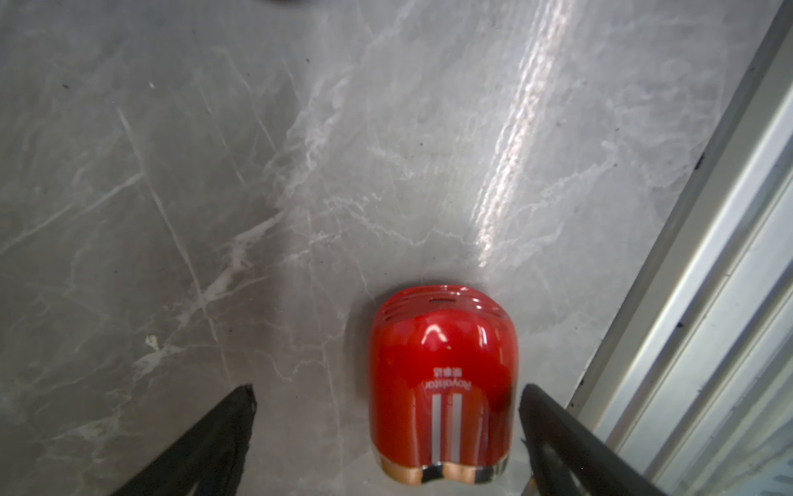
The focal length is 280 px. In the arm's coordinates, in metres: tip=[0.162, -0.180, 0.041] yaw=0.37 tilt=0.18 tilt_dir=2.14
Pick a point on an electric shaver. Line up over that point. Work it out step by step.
Electric shaver: pixel (442, 368)
Spot straight below the gripper: (388, 399)
Error right in the picture ≈ 0.018 m
Error up in the picture ≈ 0.012 m
Picture right, in the arm's axes = (cos(yaw), sin(yaw)) = (cos(0.37), sin(0.37)) = (0.932, 0.362)
Picture up, in the arm's axes = (-sin(yaw), cos(yaw)) = (-0.362, 0.932)
Move = error right * picture right + error up * picture up = 0.018 * (0.932, 0.362) + 0.012 * (-0.362, 0.932) = (0.012, 0.018) m
New position = tip + move = (0.162, -0.180) + (0.012, 0.018) = (0.174, -0.162) m
Distance to move = sqrt(0.012^2 + 0.018^2) = 0.022 m
Already lined up (within 0.02 m)? 0.022 >= 0.02, so no
